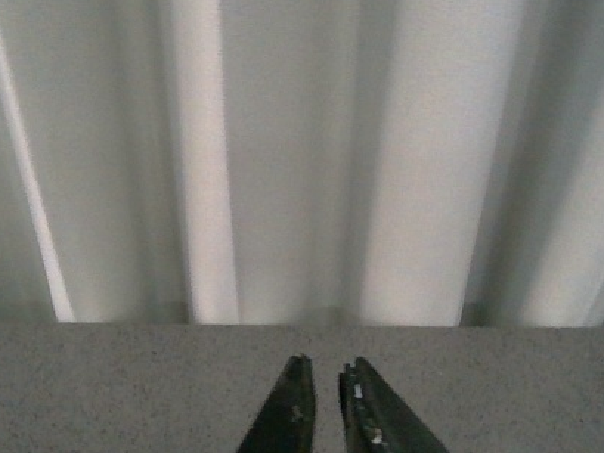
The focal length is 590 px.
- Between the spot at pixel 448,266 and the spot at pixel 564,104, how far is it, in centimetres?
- 16.0 centimetres.
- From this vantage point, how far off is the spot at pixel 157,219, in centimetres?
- 52.5 centimetres.
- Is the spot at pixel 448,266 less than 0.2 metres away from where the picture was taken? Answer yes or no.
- No.
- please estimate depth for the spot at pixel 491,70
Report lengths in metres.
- 0.416 metres.
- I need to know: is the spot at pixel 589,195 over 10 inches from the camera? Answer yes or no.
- Yes.
